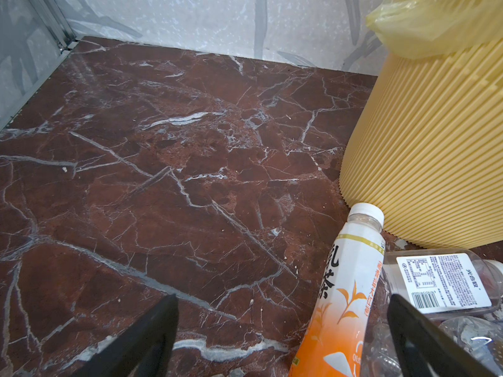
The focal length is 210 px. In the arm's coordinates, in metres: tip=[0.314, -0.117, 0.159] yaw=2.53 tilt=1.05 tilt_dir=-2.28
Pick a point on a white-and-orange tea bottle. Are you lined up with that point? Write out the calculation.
White-and-orange tea bottle: pixel (330, 350)
Where the gripper would land if it went straight down: (257, 325)
Offset right in the image ≈ 0.056 m
Offset up in the image ≈ -0.018 m
Image right, in the arm's axes = (cos(yaw), sin(yaw)) = (cos(2.53), sin(2.53)) = (-0.819, 0.574)
Image up, in the arm's axes = (-sin(yaw), cos(yaw)) = (-0.574, -0.819)
Move = offset right × image right + offset up × image up = 0.056 × (-0.819, 0.574) + (-0.018) × (-0.574, -0.819) = (-0.036, 0.047) m
Goal = tip + move = (0.314, -0.117) + (-0.036, 0.047) = (0.278, -0.070) m
Distance to move = √((-0.036)² + 0.047²) = 0.059 m
Lined up (within 0.02 m)? 0.059 ≥ 0.02, so no
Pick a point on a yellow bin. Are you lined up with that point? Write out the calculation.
Yellow bin: pixel (464, 155)
Where the gripper would land if it went straight down: (257, 325)
Offset right in the image ≈ 0.142 m
Offset up in the image ≈ 0.097 m
Image right, in the arm's axes = (cos(yaw), sin(yaw)) = (cos(2.53), sin(2.53)) = (-0.819, 0.574)
Image up, in the arm's axes = (-sin(yaw), cos(yaw)) = (-0.574, -0.819)
Move = offset right × image right + offset up × image up = 0.142 × (-0.819, 0.574) + 0.097 × (-0.574, -0.819) = (-0.172, 0.002) m
Goal = tip + move = (0.314, -0.117) + (-0.172, 0.002) = (0.142, -0.115) m
Distance to move = √((-0.172)² + 0.002²) = 0.172 m
Lined up (within 0.02 m)? 0.172 ≥ 0.02, so no
